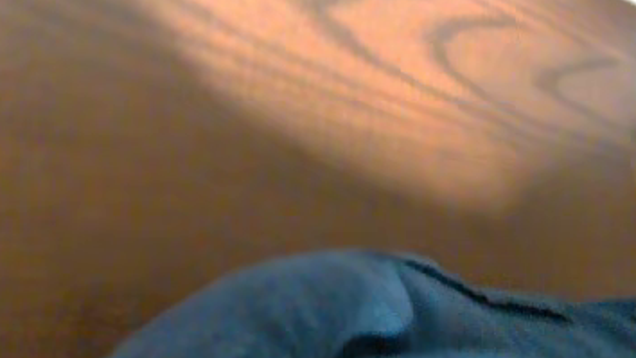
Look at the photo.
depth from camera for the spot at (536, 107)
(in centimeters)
42.5 cm.
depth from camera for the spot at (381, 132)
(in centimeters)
34.3 cm.
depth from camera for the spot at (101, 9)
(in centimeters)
27.0 cm.
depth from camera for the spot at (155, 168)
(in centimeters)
26.7 cm.
